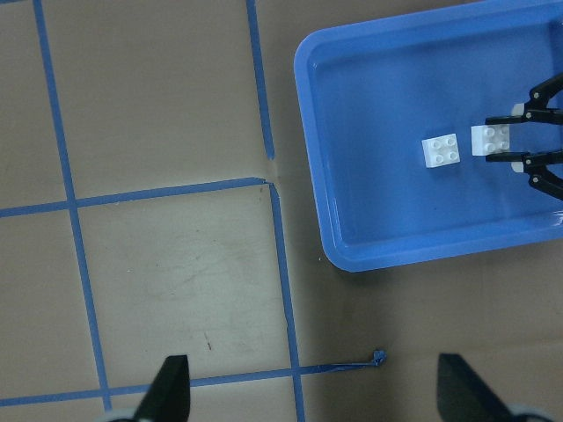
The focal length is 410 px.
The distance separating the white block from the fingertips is 0.367 m.
